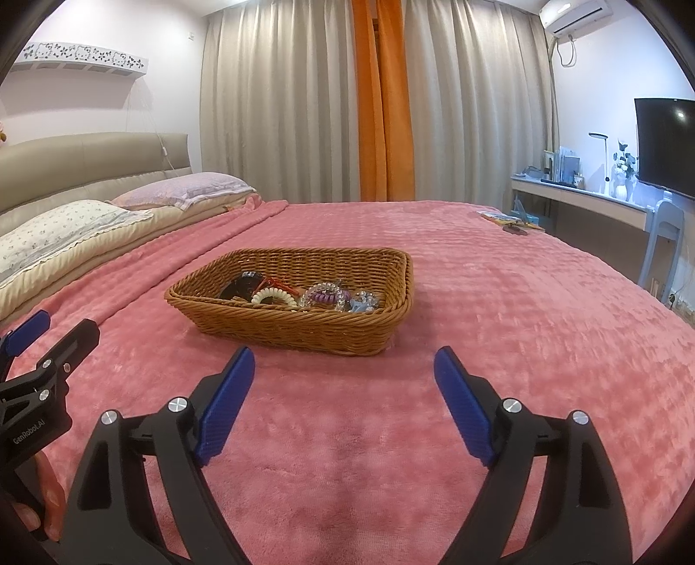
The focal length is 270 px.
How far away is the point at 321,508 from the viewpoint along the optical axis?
118mm

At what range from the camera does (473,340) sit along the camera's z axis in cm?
26.4

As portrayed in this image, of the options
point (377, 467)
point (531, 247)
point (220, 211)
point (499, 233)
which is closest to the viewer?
point (377, 467)

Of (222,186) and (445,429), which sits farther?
(222,186)

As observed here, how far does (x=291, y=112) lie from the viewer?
1.75m

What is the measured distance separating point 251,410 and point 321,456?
0.07m

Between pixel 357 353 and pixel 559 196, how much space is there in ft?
5.61

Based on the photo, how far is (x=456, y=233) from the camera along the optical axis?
2.314 ft

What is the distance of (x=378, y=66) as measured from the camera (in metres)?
1.58

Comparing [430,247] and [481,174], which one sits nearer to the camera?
[430,247]

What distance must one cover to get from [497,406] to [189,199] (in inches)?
42.28

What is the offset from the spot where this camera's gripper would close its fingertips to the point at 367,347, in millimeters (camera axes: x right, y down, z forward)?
(19, 25, 118)

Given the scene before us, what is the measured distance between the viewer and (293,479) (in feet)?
0.45

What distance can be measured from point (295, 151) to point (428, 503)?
7.067 feet

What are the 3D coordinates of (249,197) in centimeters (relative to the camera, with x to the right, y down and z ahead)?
(-52.1, -45.3, 132.2)

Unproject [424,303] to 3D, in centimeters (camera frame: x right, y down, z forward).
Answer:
(10.4, 2.8, 34.6)

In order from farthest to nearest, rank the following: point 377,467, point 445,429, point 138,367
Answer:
1. point 138,367
2. point 445,429
3. point 377,467

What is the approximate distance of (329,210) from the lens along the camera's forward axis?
1.19 m

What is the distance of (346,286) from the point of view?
387 millimetres

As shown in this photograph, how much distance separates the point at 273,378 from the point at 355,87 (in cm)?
211.9

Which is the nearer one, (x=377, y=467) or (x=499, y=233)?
(x=377, y=467)

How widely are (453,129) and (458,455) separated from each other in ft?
7.21

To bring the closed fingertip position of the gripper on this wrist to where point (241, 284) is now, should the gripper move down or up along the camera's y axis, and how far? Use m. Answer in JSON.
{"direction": "up", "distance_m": 0.034}

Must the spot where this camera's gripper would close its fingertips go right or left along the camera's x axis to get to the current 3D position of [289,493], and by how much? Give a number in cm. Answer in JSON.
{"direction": "left", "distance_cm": 3.7}

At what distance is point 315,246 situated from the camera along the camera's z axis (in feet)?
2.09

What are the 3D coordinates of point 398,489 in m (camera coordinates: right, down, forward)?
(0.032, 0.128, 0.127)

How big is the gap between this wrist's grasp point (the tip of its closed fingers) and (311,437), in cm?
9.1
